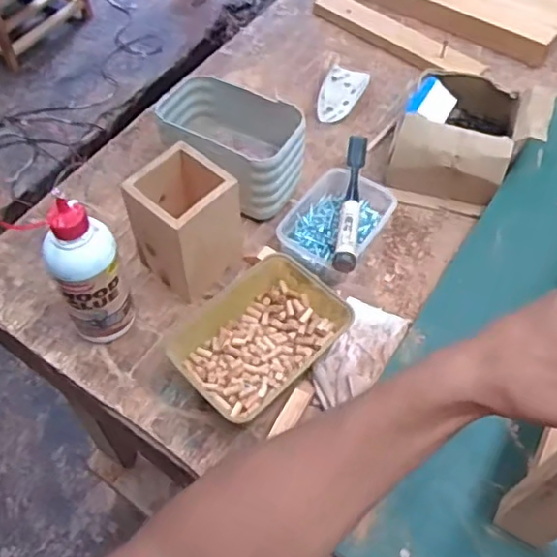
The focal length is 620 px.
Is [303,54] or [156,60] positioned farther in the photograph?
[156,60]

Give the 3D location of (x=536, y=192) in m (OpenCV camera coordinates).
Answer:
(0.314, -0.105, 0.782)

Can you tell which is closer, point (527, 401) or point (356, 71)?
point (527, 401)

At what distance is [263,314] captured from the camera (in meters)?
0.686

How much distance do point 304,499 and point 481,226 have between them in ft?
1.613

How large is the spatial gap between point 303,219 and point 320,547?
18.06 inches

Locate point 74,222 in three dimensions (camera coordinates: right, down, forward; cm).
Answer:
(-19.0, -5.2, 57.1)

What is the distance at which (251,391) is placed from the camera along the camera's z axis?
629 millimetres

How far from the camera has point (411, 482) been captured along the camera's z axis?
58.2 cm

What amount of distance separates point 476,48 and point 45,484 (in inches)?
53.45

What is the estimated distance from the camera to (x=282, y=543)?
359 millimetres

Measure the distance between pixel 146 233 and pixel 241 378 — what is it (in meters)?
0.189

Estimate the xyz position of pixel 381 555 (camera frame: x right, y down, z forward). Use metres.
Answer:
(0.088, 0.239, 0.545)

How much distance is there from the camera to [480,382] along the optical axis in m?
0.312

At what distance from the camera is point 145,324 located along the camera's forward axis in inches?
28.19

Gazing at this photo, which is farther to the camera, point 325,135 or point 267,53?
point 267,53

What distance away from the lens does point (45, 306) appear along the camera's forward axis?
725 millimetres

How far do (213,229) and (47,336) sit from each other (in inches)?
9.19

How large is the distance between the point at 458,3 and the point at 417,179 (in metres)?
0.401

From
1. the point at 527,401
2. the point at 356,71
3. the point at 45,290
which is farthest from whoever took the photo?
the point at 356,71

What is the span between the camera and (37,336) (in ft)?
2.348

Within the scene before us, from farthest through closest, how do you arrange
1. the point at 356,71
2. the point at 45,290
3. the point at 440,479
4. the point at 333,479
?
the point at 356,71, the point at 45,290, the point at 440,479, the point at 333,479

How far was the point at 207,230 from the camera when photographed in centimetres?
65.7
